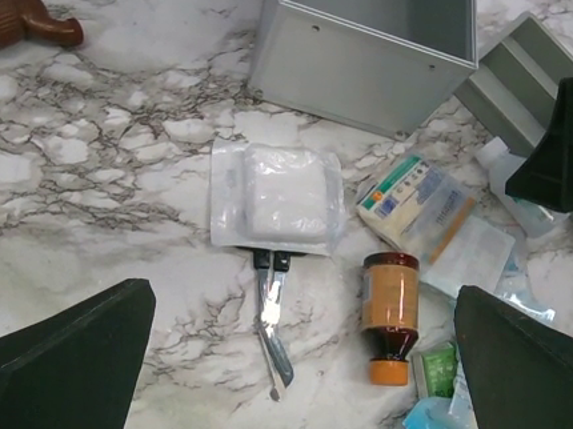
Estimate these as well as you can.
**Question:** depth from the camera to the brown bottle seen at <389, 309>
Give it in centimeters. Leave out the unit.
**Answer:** 39.2

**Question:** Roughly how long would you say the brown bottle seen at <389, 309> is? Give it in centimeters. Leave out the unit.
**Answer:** 9.8

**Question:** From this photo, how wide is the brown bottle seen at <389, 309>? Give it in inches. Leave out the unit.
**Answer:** 1.6

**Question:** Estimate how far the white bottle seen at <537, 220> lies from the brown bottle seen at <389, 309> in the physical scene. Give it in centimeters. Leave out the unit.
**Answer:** 18.7

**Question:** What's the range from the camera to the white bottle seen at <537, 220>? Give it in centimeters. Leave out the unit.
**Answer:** 48.2

